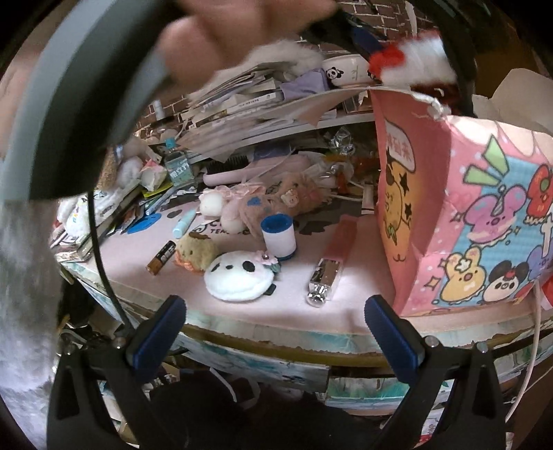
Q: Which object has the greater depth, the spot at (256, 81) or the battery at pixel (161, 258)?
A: It would be the spot at (256, 81).
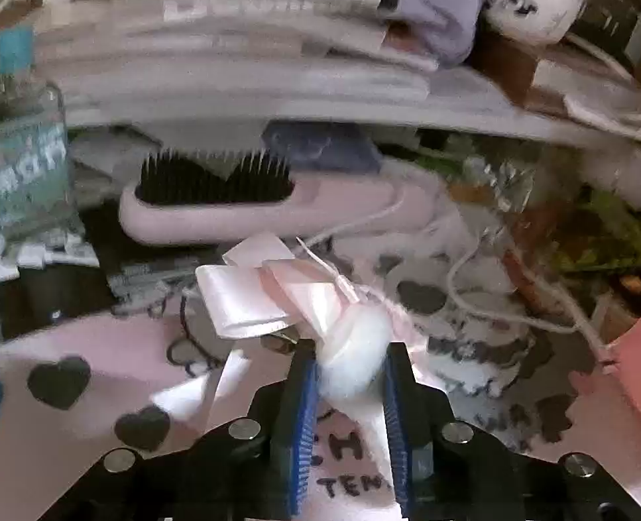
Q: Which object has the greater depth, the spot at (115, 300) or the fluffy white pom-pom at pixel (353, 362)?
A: It would be the spot at (115, 300).
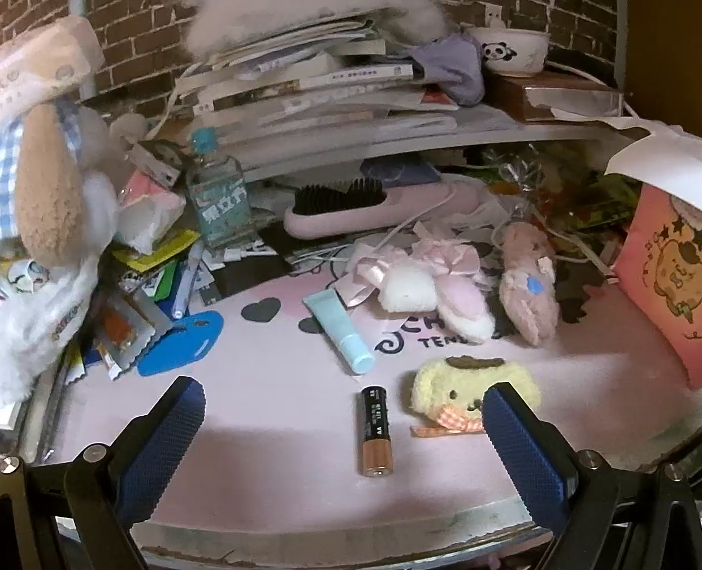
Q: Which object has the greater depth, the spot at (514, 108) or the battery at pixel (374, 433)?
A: It would be the spot at (514, 108).
